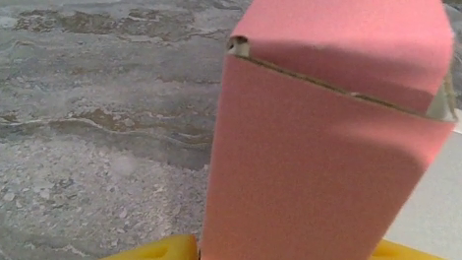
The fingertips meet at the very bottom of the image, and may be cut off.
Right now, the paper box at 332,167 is 4.8 cm from the gripper tips.
